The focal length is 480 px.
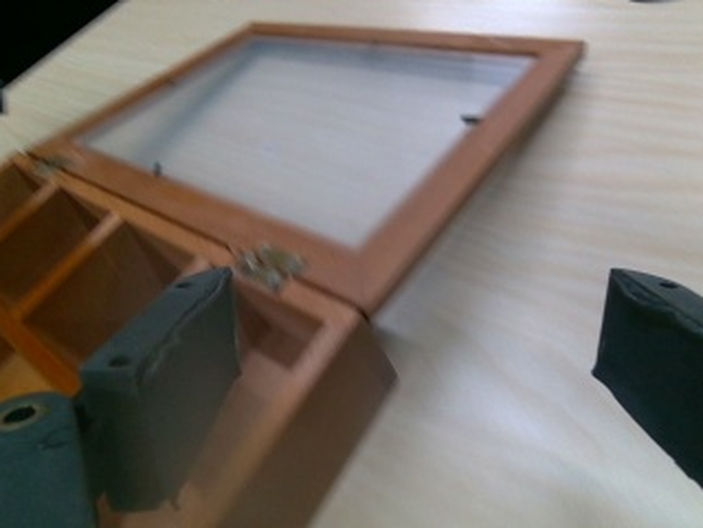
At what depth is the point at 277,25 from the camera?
391 mm

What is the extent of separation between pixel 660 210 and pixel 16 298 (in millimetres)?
298

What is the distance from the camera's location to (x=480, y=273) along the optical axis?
0.197 metres

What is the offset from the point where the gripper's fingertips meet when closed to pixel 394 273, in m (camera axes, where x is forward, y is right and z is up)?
(0.044, 0.000, 0.003)

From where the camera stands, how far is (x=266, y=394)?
191 mm

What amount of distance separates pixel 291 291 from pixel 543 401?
0.306ft

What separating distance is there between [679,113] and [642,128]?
18 mm

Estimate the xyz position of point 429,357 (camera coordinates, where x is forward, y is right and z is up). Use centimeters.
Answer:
(18.3, 3.0, -3.6)

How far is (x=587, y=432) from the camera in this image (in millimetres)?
150

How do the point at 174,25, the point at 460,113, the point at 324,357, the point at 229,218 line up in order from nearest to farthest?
the point at 324,357 → the point at 229,218 → the point at 460,113 → the point at 174,25

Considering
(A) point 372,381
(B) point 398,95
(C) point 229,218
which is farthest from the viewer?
(B) point 398,95

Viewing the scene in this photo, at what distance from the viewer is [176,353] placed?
0.247 feet

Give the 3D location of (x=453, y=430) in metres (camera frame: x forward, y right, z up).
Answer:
(0.164, 0.036, -0.058)

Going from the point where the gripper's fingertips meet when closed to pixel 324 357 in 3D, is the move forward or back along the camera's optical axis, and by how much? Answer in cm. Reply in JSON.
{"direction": "forward", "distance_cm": 2.5}

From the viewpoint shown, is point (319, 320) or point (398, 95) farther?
point (398, 95)

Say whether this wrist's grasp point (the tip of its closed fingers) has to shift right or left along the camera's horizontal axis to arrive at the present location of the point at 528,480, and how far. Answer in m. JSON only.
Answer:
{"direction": "right", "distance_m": 0.042}

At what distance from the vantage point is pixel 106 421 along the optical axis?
67 millimetres

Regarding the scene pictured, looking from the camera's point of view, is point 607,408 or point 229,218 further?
point 229,218

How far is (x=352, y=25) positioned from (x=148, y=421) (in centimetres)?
35.2

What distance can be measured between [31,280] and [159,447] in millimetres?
221

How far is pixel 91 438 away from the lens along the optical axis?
0.067 metres

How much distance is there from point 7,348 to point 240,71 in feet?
0.793

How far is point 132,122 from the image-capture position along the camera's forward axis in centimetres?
37.4

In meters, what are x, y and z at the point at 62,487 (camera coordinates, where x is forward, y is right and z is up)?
(0.052, -0.030, -0.024)

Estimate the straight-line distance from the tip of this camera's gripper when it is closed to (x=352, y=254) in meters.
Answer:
0.057

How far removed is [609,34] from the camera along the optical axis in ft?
0.850

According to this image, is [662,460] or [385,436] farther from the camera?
[385,436]
